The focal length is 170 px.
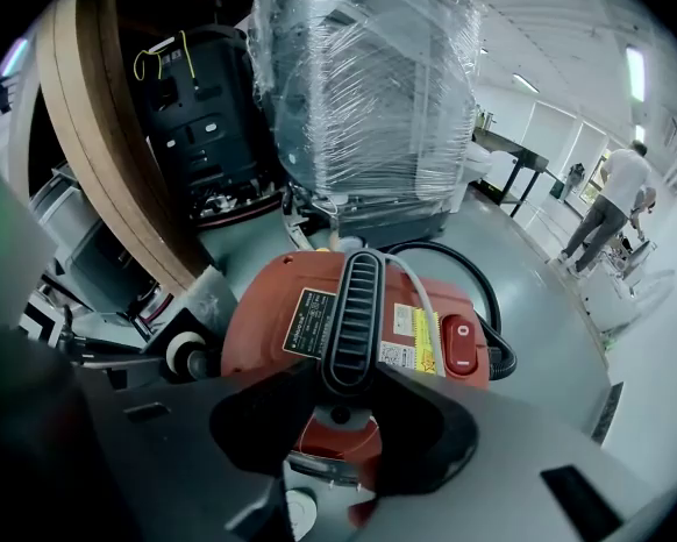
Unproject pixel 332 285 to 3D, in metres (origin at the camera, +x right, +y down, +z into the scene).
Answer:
(-0.006, 0.013, 0.156)

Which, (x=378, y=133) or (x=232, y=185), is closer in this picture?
(x=378, y=133)

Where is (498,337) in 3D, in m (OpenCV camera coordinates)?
(0.470, 0.195, 0.387)

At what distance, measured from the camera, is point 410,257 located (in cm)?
75.7

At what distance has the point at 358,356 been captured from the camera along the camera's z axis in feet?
0.312

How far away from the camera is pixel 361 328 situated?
0.338ft

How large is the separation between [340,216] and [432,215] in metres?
0.413

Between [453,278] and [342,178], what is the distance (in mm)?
617

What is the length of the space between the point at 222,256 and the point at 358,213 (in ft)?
2.196

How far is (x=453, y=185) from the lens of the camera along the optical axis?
60.0cm

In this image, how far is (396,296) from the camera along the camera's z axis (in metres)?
0.153

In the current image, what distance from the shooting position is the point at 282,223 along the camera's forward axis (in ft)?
2.997

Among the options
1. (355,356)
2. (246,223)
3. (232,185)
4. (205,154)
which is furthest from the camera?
(246,223)

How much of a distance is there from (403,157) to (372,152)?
101 millimetres

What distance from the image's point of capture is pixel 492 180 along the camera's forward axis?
125.4 centimetres

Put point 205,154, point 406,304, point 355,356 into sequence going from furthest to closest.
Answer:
point 205,154 > point 406,304 > point 355,356

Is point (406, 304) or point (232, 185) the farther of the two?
point (232, 185)

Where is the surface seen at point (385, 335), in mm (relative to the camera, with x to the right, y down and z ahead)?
(37, 50, 130)

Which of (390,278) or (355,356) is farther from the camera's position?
(390,278)

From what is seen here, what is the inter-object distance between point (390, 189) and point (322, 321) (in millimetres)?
528

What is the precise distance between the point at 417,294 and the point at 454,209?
1.147m

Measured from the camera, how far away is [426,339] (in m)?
0.128

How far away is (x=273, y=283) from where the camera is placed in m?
0.156
